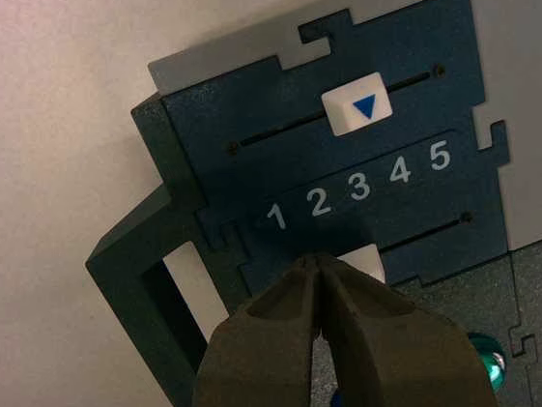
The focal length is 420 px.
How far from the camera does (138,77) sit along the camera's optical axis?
0.674ft

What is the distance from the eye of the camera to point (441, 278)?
0.524ft

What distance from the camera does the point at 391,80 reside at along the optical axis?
5.11 inches

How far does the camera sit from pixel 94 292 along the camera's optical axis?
246mm

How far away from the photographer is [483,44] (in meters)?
0.129

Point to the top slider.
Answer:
[356,107]

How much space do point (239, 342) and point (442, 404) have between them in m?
0.037

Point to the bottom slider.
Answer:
(363, 263)

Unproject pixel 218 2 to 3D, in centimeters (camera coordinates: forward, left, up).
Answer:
(19.6, 2.4, 9.5)

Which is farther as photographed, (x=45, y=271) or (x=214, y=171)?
(x=45, y=271)

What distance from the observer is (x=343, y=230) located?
148 mm

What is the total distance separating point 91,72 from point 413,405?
0.650ft

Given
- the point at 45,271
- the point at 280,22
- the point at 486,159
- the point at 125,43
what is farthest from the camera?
the point at 45,271

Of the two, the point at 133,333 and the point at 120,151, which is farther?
the point at 120,151

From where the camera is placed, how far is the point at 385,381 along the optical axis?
73 millimetres

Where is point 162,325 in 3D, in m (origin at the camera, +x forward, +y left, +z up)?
(0.155, 0.039, -0.044)

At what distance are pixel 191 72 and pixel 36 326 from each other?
7.97 inches

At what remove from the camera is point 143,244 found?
14.2 centimetres

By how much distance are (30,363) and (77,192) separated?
0.117 meters
